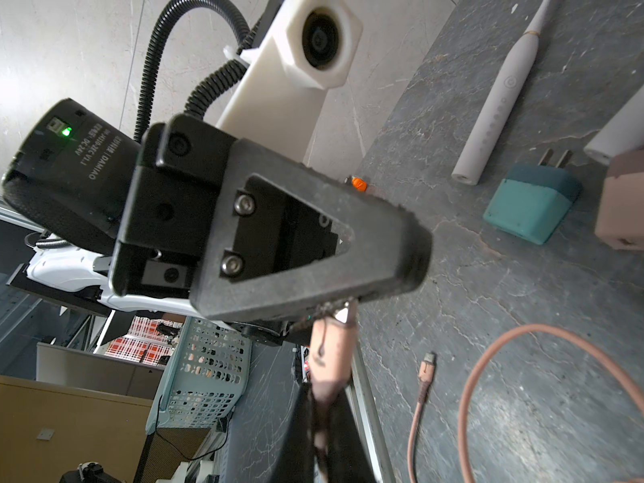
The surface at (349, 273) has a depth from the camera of seven centimetres.
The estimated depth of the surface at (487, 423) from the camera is eighteen centimetres.
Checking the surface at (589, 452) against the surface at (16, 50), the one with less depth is the surface at (589, 452).
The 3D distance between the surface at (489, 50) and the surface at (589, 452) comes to thirty-six centimetres.
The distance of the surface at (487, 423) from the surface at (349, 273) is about nineteen centimetres.
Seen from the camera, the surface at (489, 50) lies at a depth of thirty-one centimetres.
